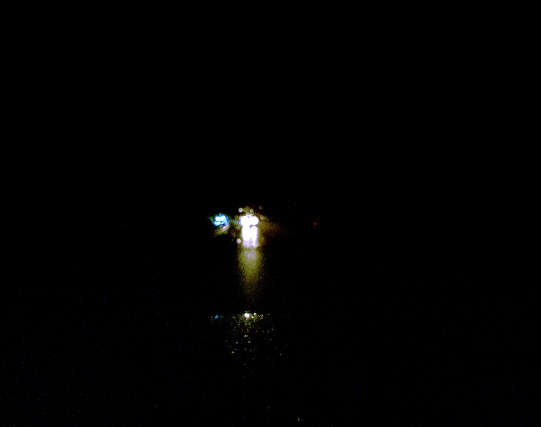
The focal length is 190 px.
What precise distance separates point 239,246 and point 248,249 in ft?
4.14

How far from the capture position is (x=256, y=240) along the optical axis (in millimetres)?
12530

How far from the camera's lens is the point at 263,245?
33.3ft

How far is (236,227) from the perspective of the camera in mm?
25568

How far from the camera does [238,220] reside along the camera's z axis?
52.5 meters

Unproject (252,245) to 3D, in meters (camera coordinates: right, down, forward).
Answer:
(-1.06, 1.66, 10.41)

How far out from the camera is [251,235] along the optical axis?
1531cm

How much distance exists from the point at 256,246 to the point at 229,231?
27.4ft

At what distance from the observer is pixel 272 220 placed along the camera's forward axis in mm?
43804

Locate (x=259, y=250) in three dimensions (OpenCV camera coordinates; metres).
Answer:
(-0.53, 1.64, 8.82)

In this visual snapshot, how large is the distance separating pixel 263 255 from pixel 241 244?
133 inches

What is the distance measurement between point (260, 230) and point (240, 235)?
4228 mm

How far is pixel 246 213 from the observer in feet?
196

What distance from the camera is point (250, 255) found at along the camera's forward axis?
26.0 ft

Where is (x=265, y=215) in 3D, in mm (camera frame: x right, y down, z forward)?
(-1298, -126, 43455)

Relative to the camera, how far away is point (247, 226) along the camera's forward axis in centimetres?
2795
